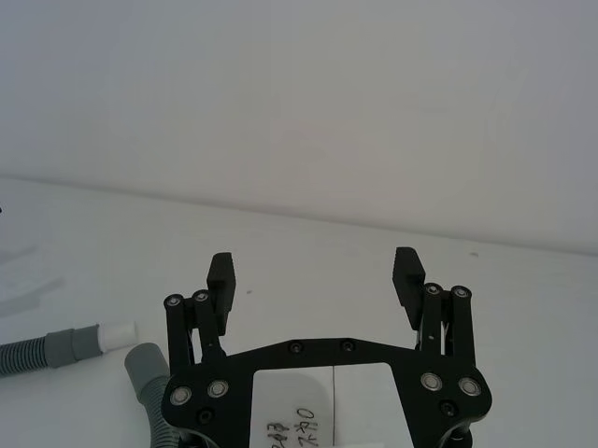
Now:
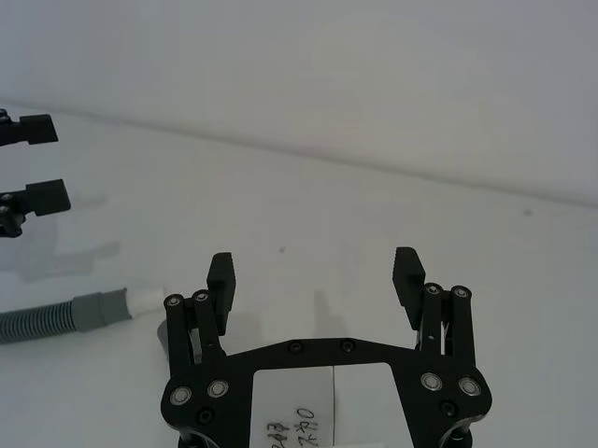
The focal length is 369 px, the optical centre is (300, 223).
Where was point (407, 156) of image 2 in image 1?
[365, 207]
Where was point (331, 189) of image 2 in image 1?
[296, 237]
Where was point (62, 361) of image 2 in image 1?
[29, 396]
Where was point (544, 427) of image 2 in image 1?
[494, 437]
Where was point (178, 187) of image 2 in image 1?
[155, 240]
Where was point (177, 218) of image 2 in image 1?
[152, 266]
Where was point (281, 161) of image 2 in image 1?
[252, 217]
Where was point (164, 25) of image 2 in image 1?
[148, 103]
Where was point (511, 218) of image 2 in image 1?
[460, 257]
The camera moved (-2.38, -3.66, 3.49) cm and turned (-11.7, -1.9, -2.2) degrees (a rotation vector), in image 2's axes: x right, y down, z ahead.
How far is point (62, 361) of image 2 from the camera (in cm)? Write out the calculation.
Same point in image 1: (29, 396)
Lens distortion: small
Without the rotation = (29, 396) rotated by (11.7, 1.9, 2.2) degrees = (60, 299)
Parallax in y = 299 - 361 = -62 px
Pixels from centre = 299 - 223 = 76 px
Depth = (focal length * move down - pixels from centre * move ahead) / parallax = (369 * (-3.66) - 76 * 3.49) / (-62) = (-1350.54 - 265.24) / (-62) = -1615.78 / (-62) = 26.1 cm
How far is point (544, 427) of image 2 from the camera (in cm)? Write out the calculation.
Same point in image 1: (494, 437)
Lens distortion: small
Without the rotation = (494, 437) rotated by (11.7, 1.9, 2.2) degrees = (485, 355)
Parallax in y = 355 - 427 = -72 px
Pixels from centre = 355 - 223 = 132 px
Depth = (focal length * move down - pixels from centre * move ahead) / parallax = (369 * (-3.66) - 132 * 3.49) / (-72) = (-1350.54 - 460.68) / (-72) = -1811.22 / (-72) = 25.2 cm
